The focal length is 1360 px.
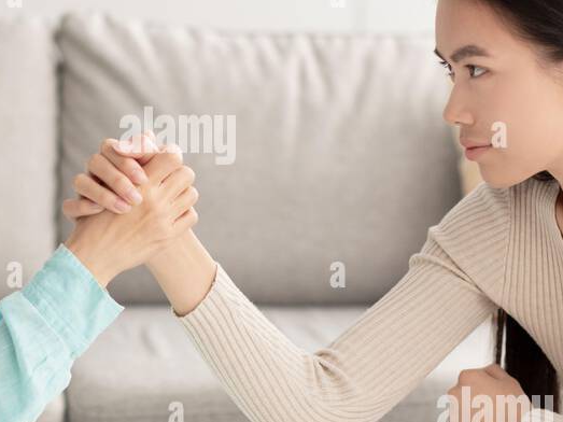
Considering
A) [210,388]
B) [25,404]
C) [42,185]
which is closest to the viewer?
[25,404]

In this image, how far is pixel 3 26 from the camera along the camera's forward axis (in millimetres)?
2574

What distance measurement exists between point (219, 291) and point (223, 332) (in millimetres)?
41

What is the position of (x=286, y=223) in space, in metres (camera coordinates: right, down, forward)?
(0.01, 0.02, 2.49)

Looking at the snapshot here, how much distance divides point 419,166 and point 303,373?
4.23ft

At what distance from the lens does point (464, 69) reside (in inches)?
51.7

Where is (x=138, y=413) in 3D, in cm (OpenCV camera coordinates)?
(-21, 30, 203)

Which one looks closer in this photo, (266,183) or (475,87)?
(475,87)

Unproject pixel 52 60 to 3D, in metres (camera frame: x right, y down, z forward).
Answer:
(-0.44, -0.29, 2.57)

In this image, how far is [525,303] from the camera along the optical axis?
1376 millimetres

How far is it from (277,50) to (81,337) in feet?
5.28

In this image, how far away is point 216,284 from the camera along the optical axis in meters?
1.33

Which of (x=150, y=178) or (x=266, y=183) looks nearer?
(x=150, y=178)

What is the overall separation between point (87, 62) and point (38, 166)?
0.22 meters

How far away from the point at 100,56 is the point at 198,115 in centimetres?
22

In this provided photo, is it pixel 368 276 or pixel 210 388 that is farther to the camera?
pixel 368 276

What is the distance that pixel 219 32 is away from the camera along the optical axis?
8.74ft

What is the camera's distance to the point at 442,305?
54.4 inches

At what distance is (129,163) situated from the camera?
1219 mm

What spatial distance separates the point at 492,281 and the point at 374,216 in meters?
1.14

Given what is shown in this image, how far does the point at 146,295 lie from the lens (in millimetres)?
2501

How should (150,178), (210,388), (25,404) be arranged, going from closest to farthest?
(25,404) → (150,178) → (210,388)

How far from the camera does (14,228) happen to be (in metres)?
2.43
